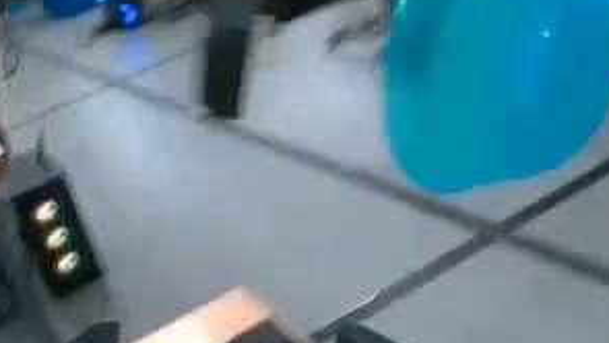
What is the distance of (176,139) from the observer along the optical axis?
12.504 ft

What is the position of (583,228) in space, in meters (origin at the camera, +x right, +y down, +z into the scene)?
(0.873, 0.191, 2.342)

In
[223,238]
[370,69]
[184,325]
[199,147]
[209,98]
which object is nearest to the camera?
[209,98]

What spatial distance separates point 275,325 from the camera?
80.6cm

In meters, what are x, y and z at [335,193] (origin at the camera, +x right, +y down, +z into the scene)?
(0.117, 0.095, 2.882)

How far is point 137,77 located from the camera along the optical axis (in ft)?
16.05

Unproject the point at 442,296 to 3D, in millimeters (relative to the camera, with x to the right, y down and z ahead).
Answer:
(415, 389, 2155)

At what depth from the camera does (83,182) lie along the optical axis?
357.2 centimetres

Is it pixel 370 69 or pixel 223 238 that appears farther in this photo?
pixel 370 69

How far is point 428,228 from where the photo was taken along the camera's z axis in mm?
2512

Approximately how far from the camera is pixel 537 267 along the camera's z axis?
86.93 inches

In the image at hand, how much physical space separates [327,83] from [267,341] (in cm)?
332.9

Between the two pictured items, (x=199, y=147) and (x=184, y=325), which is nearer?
(x=184, y=325)

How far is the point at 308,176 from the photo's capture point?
307.2 centimetres

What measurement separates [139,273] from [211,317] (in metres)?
1.84

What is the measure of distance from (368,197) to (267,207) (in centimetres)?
42.3

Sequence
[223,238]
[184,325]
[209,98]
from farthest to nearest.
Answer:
[223,238] → [184,325] → [209,98]

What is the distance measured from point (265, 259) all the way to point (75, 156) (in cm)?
194.6

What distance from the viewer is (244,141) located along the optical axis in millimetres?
3570

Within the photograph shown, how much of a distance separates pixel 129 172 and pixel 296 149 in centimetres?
92.2

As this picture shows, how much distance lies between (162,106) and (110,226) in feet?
4.97

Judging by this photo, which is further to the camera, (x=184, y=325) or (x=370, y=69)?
(x=370, y=69)

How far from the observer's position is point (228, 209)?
2942 millimetres
